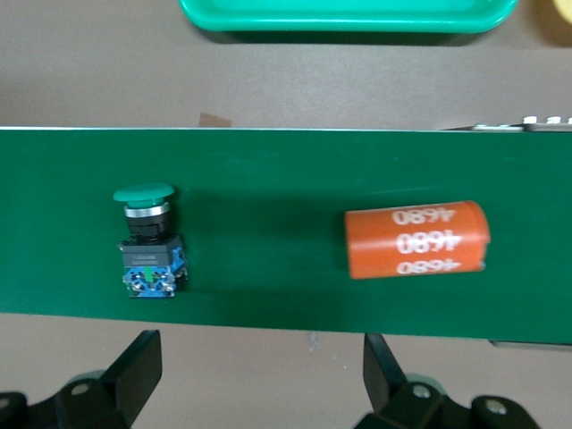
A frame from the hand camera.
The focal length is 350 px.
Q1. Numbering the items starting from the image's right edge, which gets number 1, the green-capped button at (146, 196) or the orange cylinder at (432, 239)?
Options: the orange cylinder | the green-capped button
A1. the orange cylinder

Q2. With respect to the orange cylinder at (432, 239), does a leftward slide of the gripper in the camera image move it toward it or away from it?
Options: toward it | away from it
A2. away from it

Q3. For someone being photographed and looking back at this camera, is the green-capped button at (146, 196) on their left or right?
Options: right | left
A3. right

